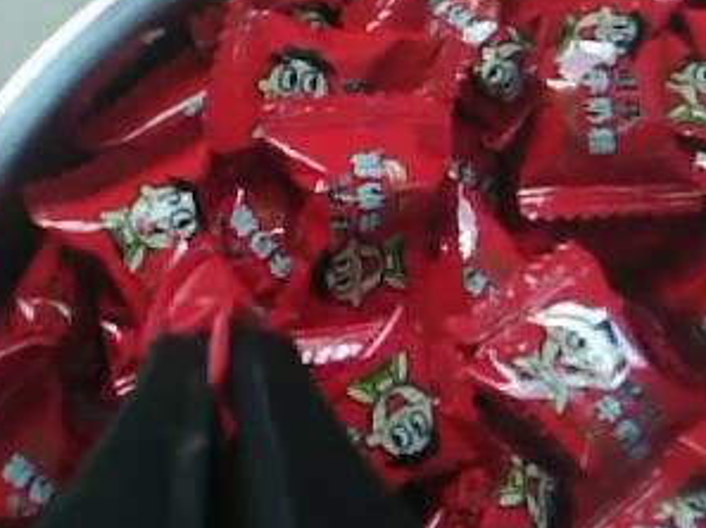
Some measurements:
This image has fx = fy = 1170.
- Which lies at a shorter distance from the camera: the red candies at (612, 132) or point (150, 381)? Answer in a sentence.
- I'd say point (150, 381).
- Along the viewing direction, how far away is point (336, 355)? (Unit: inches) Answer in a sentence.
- It's about 7.2 inches away.
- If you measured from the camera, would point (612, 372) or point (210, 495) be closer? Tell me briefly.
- Point (210, 495), by the look of it.
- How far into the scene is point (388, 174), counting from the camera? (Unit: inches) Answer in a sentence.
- The depth is 7.3 inches.
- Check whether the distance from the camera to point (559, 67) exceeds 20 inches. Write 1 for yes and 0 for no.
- 0
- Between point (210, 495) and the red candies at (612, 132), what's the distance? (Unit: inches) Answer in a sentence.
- I get 4.9 inches.
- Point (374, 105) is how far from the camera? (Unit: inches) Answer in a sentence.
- It's about 7.5 inches away.
